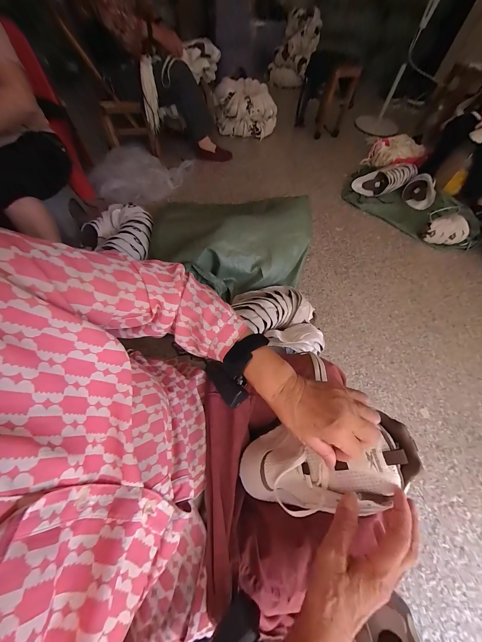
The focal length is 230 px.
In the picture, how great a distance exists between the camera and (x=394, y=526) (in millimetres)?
244

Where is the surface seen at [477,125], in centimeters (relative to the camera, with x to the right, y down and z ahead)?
(119.6, -99.0, 116.9)

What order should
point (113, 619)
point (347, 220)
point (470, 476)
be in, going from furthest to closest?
point (347, 220) > point (470, 476) > point (113, 619)

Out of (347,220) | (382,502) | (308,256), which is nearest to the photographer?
(382,502)

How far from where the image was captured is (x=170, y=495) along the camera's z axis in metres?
0.24

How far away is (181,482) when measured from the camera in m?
0.28

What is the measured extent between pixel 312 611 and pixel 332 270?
44.51 inches

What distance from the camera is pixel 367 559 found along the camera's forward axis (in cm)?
23.2

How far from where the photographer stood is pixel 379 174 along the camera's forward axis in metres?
1.40

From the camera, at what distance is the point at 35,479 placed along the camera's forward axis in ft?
0.52

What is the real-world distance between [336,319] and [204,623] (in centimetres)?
94.2

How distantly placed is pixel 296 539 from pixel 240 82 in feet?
6.61

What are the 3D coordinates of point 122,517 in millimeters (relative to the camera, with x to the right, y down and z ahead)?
(-103, 170, 199)

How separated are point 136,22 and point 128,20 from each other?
2.8 centimetres

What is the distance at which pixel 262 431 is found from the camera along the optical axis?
393 mm

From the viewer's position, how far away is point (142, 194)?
1.30 metres

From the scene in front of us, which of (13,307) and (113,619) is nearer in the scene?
(13,307)

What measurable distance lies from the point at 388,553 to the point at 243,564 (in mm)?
175

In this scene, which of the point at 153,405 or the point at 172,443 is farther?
the point at 172,443

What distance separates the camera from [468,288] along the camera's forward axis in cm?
113.7

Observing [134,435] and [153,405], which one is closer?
[134,435]

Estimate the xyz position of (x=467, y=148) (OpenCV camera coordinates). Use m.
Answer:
(1.216, -0.926, 1.240)

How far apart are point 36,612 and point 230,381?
0.746 feet
